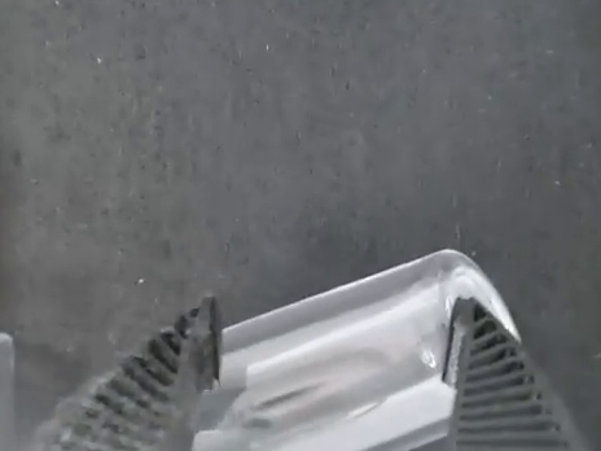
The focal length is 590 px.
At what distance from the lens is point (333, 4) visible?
171 millimetres

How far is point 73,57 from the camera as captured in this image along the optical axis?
164 millimetres

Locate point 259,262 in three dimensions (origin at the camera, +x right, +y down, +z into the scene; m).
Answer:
(-0.011, 0.010, 0.162)

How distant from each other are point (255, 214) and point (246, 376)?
0.144 ft

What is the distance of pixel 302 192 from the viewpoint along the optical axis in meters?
0.165

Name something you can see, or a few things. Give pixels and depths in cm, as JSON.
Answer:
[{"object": "bare bottle", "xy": [320, 384], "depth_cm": 15.1}, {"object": "tabletop", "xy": [254, 90], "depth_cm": 16.7}]

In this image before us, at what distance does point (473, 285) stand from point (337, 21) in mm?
84

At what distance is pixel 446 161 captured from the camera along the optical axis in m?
0.169

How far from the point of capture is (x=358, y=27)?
171mm

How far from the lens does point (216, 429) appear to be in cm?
14.7

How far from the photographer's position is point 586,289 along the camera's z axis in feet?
0.550

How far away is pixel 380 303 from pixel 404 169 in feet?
0.127

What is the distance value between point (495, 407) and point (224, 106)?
10.7 centimetres

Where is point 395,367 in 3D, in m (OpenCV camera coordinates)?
(0.025, 0.037, 0.153)

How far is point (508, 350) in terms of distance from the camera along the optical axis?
11.3 centimetres
